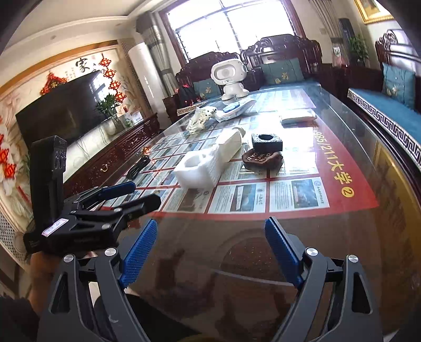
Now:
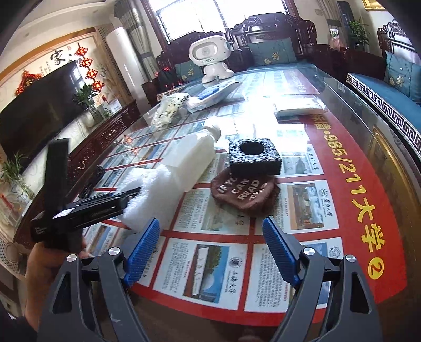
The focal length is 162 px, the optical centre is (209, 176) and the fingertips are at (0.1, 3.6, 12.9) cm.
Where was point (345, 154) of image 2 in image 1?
[333, 152]
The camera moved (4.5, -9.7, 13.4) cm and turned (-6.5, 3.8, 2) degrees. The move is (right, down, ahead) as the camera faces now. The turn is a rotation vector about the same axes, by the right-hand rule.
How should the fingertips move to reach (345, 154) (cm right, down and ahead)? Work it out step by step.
In image 1: (333, 152)
Lens distortion: too large to triangulate
Depth ≈ 18.9 cm
Right of the camera ≈ 21.7 cm
Down from the camera ≈ -3.6 cm
Offset = (right, down, depth) - fingertips = (21.7, -3.6, 18.9) - (0.1, 3.6, 12.9) = (21.6, -7.2, 6.0) cm
Would the fingertips close on that exact spot? no
